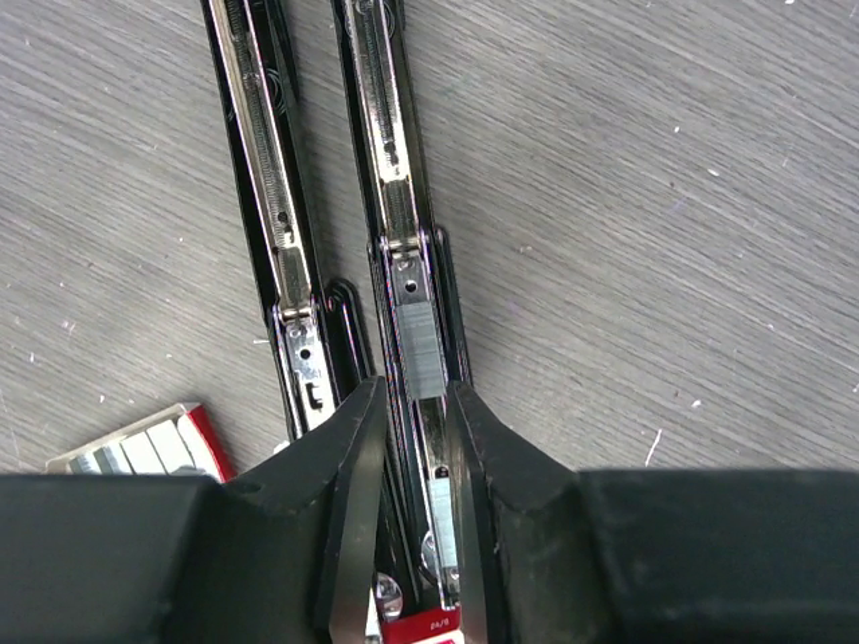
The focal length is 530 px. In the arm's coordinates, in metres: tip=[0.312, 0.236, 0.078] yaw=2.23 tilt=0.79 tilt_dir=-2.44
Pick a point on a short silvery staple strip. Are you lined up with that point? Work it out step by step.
Short silvery staple strip: at (422, 342)
Where the gripper would land if lowered straight down: (421, 370)
Gap right in the image ≈ 0.000 m
Gap up in the image ≈ 0.010 m
Image right, in the arm's axes = (cos(yaw), sin(yaw)) = (cos(2.23), sin(2.23)) = (-0.612, 0.790)
Image up, in the arm's axes = (-sin(yaw), cos(yaw)) = (-0.790, -0.612)
Move = gap right × image right + gap up × image up = 0.000 × (-0.612, 0.790) + 0.010 × (-0.790, -0.612) = (-0.008, -0.006) m
New position = tip + move = (0.312, 0.236) + (-0.008, -0.006) = (0.304, 0.230) m
Distance to move = √((-0.008)² + (-0.006)²) = 0.010 m
Lined up (within 0.02 m)? 0.010 < 0.02, so yes
